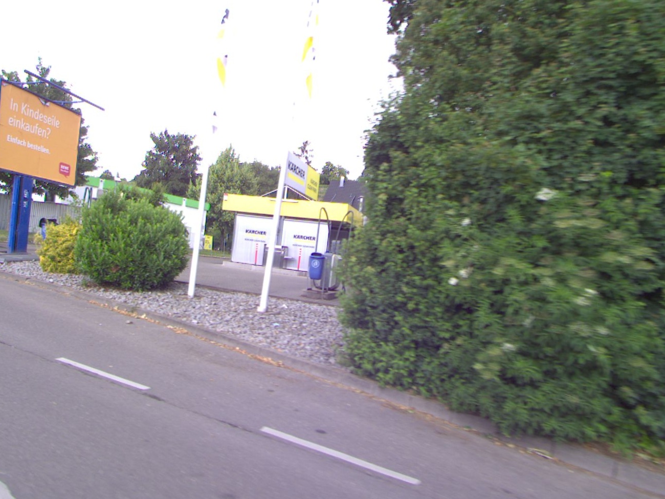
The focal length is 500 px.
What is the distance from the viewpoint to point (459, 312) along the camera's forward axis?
5.80 m

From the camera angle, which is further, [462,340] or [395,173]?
[395,173]

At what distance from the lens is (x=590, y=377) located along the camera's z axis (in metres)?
4.82

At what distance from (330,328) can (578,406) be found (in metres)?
5.44

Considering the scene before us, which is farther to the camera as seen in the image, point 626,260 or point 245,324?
point 245,324

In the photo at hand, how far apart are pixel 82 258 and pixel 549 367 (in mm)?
10210

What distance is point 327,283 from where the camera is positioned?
15.0m

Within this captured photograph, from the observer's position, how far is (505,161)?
466 cm

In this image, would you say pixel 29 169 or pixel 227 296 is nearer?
pixel 227 296

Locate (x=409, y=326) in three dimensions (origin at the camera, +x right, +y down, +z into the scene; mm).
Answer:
(889, 878, 6015)

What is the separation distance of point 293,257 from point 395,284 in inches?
745

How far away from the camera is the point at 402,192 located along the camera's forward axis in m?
6.15

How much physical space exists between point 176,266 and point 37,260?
5.98m

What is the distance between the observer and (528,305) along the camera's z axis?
15.2 ft

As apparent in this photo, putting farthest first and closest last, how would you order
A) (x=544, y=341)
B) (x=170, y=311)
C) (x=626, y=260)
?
(x=170, y=311)
(x=544, y=341)
(x=626, y=260)

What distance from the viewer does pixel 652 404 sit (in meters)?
4.81

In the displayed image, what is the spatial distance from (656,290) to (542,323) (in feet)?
3.17

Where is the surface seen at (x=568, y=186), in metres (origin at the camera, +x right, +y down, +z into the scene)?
(2.15, -0.55, 4.92)

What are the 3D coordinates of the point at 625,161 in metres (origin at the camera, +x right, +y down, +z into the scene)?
(2.47, -0.71, 4.60)

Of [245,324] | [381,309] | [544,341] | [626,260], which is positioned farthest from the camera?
[245,324]

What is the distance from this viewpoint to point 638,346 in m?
4.26

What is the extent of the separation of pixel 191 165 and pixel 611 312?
5737cm

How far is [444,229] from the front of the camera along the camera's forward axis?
15.8 ft
